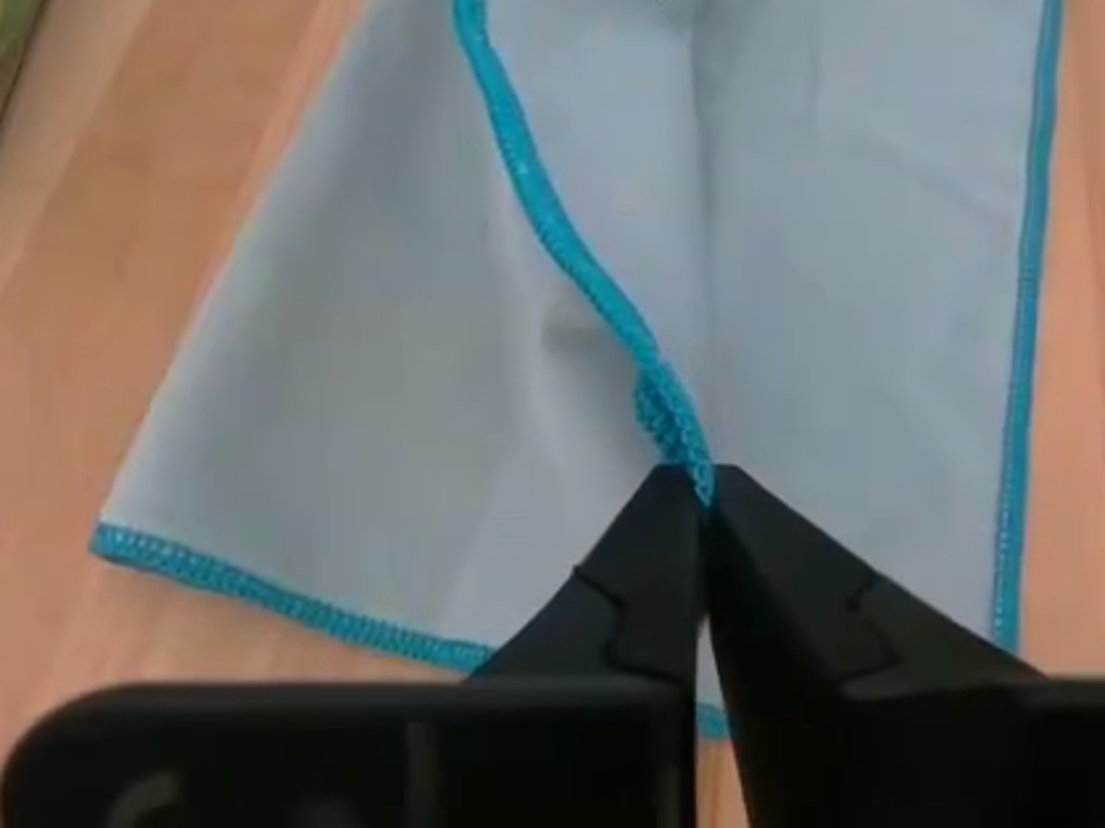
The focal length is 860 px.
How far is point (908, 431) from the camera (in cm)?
21.4
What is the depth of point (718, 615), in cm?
9.1
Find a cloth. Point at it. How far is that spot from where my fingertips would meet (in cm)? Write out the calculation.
Where the fingertips would meet: pixel (700, 509), depth ≈ 11.0 cm
Cloth: pixel (729, 61), depth ≈ 25.8 cm
Ahead = object depth - fingertip depth = 25.8 - 11.0 = 14.8 cm
Right of the fingertips ≈ 2.3 cm
Down from the fingertips ≈ -10.9 cm
Straight-line distance = √(ahead² + right² + down²) = √(14.8² + 2.3² + (-10.9)²) = 18.5 cm
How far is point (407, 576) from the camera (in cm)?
19.2
